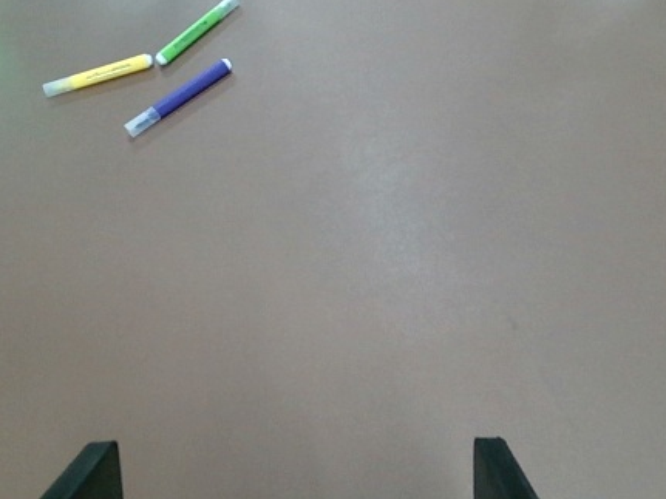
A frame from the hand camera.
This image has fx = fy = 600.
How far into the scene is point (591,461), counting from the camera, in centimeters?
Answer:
34.4 centimeters
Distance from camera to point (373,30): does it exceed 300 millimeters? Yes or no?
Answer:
Yes
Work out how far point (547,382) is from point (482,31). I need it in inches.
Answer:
14.9 inches
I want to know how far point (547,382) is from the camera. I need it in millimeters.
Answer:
377 millimeters
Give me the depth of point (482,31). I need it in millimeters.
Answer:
600 millimeters
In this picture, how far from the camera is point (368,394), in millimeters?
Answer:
397 millimeters
